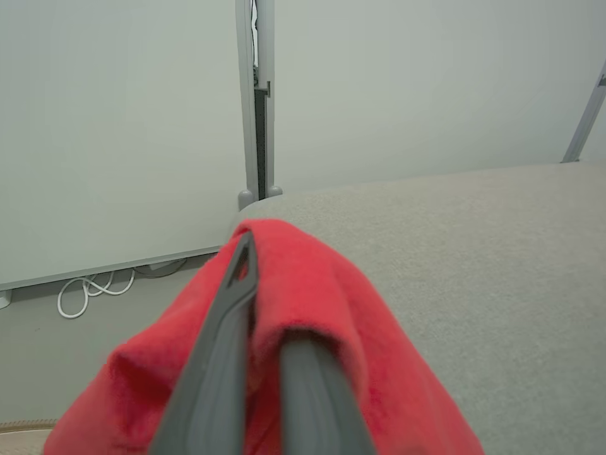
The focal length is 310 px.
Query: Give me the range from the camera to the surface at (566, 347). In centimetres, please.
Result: Approx. 27.1 cm.
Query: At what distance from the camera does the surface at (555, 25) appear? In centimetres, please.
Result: Approx. 79.9 cm.
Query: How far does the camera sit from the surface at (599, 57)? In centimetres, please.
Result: Approx. 90.5 cm.
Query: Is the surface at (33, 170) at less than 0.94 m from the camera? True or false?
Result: True.
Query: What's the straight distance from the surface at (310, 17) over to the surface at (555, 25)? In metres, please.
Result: Approx. 0.650 m.
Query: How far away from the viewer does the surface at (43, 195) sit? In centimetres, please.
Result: Approx. 60.4 cm.
